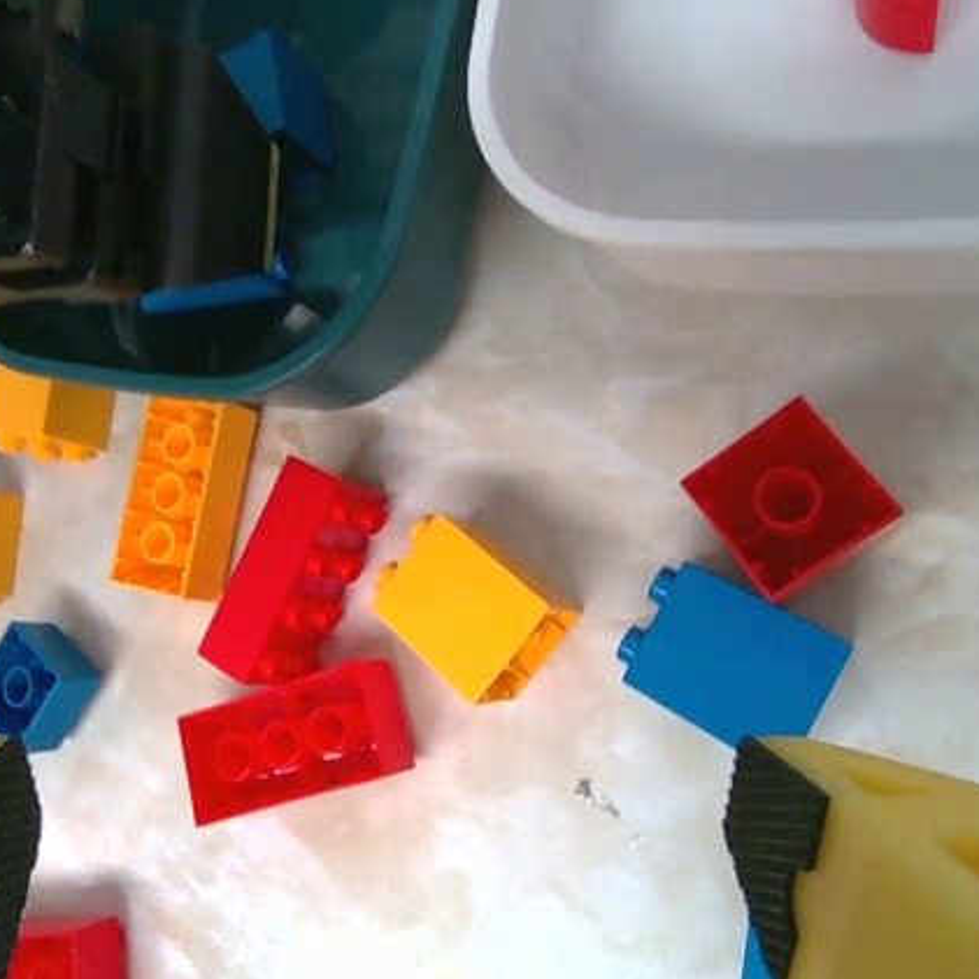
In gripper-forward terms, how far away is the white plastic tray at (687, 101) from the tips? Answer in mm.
approximately 206 millimetres

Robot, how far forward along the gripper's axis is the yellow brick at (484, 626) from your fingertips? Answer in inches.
approximately 4.5 inches

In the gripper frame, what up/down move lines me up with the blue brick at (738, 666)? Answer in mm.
58 millimetres down

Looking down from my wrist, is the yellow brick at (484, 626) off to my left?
no

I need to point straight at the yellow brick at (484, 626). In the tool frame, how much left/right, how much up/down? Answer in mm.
26 millimetres to the right / 68 millimetres down

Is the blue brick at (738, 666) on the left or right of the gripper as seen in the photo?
right

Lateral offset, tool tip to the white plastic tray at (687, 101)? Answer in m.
0.088 metres to the right

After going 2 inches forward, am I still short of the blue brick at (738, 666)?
yes

